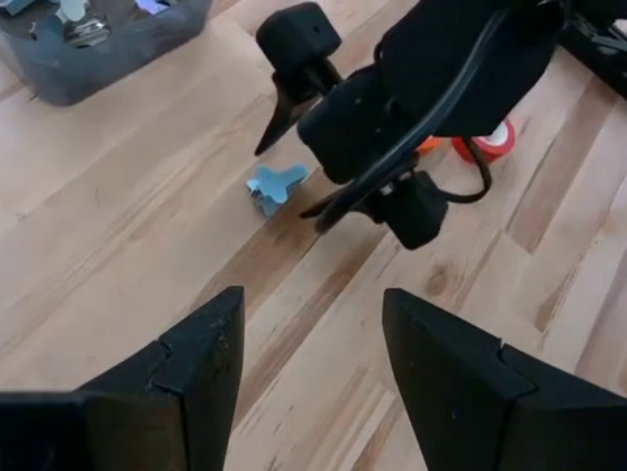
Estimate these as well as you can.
Question: How far does the surface at (4, 321) lie from the point of view of this shot, in m?
Answer: Roughly 0.274 m

Question: the depth at the surface at (156, 139), in m?
Answer: Roughly 0.355 m

Question: If I'm looking through this camera, how far away is the surface at (32, 52), in m?
Answer: Roughly 0.285 m

Question: Camera-wise, the surface at (312, 119) or the surface at (38, 251), which is closer?
Answer: The surface at (312, 119)

Question: What's the range from the camera to the surface at (413, 242), in m?
Answer: Roughly 0.306 m

Question: What's the length of the vector from the surface at (156, 139) to the surface at (38, 251), in m?
Answer: Roughly 0.131 m

Question: Along the viewing direction, how far away is the surface at (506, 254), in m?
Answer: Roughly 0.445 m

